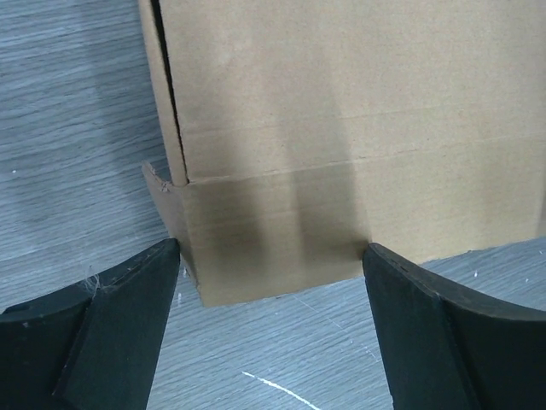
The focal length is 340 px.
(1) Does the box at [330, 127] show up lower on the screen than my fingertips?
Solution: No.
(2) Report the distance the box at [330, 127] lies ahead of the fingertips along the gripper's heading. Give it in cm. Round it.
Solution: The box at [330, 127]: 3 centimetres.
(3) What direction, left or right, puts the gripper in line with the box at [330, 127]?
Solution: Confirmed: right.
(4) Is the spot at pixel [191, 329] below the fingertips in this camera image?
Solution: Yes.
